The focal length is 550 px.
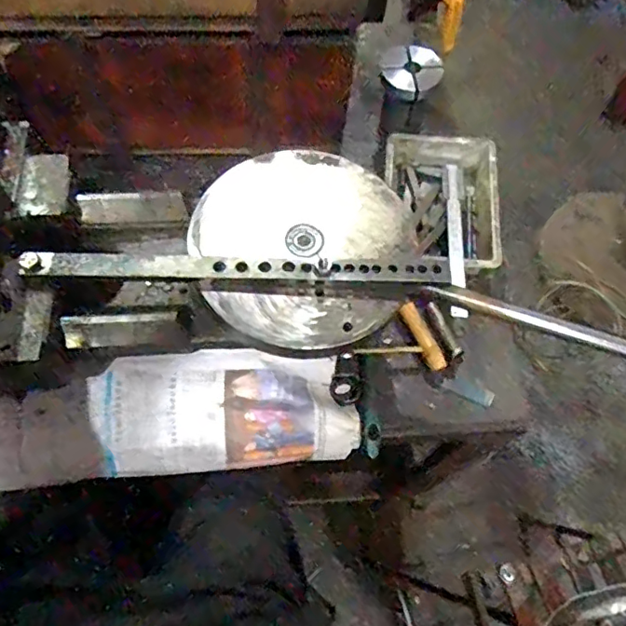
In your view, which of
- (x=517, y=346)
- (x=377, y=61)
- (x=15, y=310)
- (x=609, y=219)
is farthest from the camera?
(x=609, y=219)

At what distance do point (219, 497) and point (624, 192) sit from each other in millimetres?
1361

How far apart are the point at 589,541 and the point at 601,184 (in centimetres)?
114.5

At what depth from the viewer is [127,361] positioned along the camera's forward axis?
513 mm

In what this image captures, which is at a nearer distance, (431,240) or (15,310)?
(15,310)

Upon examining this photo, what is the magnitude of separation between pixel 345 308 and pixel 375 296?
2.7cm

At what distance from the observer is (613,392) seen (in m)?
1.297

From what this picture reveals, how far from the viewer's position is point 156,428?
512 mm

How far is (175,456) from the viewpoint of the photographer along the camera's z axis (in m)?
0.515

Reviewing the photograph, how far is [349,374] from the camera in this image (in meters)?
0.556

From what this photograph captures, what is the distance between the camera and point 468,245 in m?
0.626

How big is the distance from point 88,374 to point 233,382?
132 mm

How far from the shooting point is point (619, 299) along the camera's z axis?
1.435 metres

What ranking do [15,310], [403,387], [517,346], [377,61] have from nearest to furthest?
[15,310] < [403,387] < [377,61] < [517,346]

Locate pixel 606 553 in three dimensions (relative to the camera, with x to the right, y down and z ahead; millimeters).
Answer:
(302, 248, 571)

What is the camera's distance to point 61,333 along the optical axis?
43.2 cm

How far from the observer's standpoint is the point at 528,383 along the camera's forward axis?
129.2 centimetres

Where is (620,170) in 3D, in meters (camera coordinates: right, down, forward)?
(0.798, -0.368, 1.438)

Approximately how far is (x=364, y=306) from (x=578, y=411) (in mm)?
1067

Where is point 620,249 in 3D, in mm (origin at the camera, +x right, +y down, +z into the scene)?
(807, -167, 1454)

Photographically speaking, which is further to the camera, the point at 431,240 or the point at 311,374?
the point at 431,240

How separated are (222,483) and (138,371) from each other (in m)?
0.145
